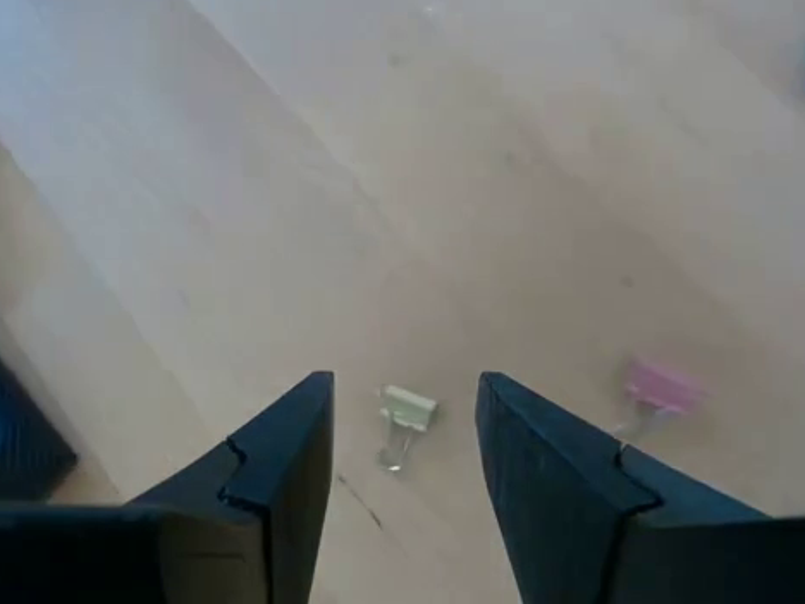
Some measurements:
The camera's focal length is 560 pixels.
> Pulling a string tight with the small pale-yellow binder clip near <403, 412> as the anchor and the pink clip near <657, 389> as the far end, which way does it stretch in the image, right or left?
Right
> Dragging the mouse pointer from the pink clip near <657, 389> to the small pale-yellow binder clip near <403, 412> in this image, which way would it move, right or left?
Left
